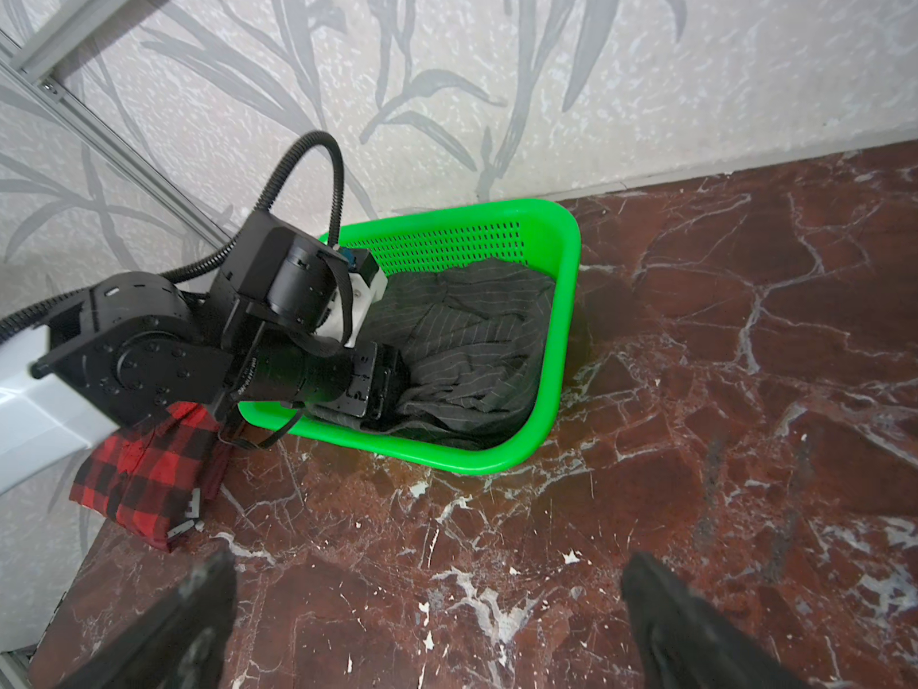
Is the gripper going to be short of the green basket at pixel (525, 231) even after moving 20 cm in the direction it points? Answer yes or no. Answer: yes
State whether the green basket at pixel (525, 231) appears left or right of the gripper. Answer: right
